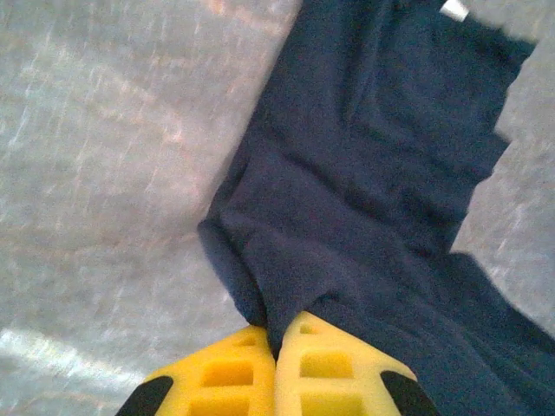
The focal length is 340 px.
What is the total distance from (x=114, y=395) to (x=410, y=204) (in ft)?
0.895

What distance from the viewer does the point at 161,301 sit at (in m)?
0.234

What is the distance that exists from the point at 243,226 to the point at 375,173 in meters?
0.130

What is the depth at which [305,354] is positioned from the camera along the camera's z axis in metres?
0.071

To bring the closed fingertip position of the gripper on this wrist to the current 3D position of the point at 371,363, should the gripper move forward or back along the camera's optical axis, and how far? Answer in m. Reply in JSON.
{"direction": "back", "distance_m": 0.027}

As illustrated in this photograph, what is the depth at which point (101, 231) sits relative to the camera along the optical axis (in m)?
0.220

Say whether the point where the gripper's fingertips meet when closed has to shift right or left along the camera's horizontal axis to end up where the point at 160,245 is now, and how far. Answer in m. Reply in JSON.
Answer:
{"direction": "left", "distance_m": 0.078}

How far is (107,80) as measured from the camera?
0.718 feet

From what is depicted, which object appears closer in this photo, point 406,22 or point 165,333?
point 165,333

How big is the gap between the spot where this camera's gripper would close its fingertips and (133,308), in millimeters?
168

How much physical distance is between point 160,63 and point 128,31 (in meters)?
0.027

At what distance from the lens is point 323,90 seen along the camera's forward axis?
26.7 cm

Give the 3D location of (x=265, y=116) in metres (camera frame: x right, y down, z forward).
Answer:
(-0.006, -0.069, 0.256)

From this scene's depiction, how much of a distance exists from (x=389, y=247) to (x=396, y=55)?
16.7 cm

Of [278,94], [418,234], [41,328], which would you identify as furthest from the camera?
[418,234]

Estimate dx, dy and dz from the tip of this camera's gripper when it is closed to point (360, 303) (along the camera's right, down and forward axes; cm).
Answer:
(6.4, 3.6, 16.0)

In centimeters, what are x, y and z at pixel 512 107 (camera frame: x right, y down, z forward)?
(25.3, -10.7, 35.8)

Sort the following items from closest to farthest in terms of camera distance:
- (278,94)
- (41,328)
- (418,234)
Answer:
(41,328) < (278,94) < (418,234)

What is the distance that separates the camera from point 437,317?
0.903 ft

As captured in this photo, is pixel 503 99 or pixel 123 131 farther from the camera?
pixel 503 99

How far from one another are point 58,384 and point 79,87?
18.8 cm

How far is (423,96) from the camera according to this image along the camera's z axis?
307 millimetres

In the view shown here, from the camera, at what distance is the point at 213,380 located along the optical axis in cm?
7.2

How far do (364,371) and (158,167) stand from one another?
0.661ft

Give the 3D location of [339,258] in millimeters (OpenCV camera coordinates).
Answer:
(52, 39, 269)

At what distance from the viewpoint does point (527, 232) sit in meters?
0.372

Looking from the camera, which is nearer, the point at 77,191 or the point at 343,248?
the point at 77,191
